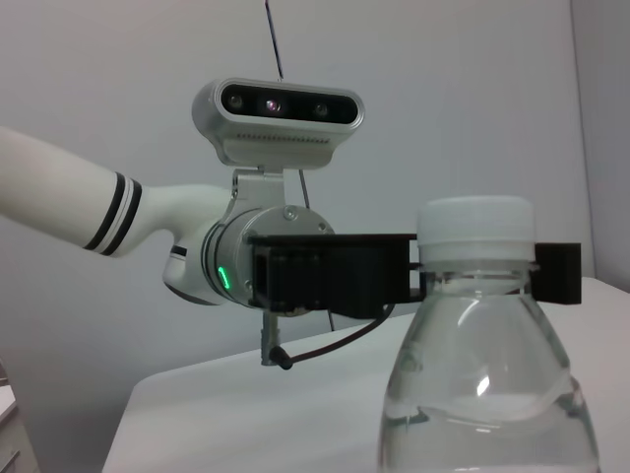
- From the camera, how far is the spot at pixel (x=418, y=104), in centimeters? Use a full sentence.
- Measured from the camera, the spot at pixel (x=418, y=104) is 75.0 centimeters away.
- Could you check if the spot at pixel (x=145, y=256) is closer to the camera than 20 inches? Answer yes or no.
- no
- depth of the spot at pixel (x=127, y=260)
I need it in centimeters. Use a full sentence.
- The spot at pixel (x=127, y=260) lies at roughly 71.9 centimeters from the camera.
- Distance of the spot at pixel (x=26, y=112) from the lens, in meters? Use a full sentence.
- The camera sees the spot at pixel (x=26, y=112) at a depth of 0.676 meters.
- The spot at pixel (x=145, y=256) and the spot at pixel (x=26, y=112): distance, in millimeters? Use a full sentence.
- Between the spot at pixel (x=145, y=256) and the spot at pixel (x=26, y=112), the distance is 207 millimeters.
